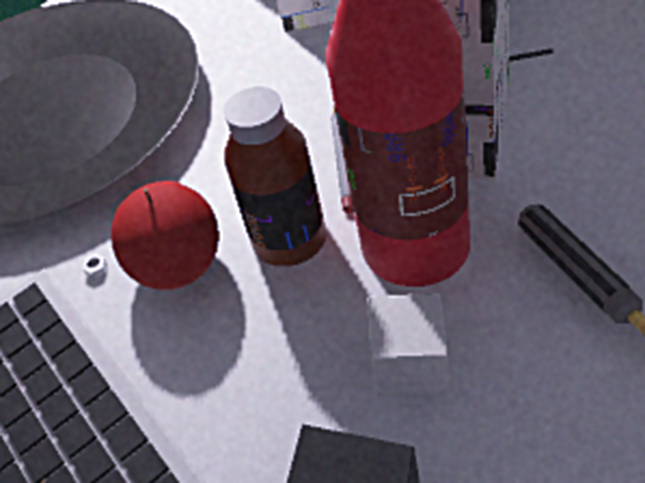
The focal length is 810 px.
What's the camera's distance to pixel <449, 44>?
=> 34.6 cm.
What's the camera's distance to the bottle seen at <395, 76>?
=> 34.0 cm.
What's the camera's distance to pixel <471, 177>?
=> 49.1 cm.
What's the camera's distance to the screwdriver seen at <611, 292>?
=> 41.4 cm.
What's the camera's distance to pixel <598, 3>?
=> 57.7 cm.
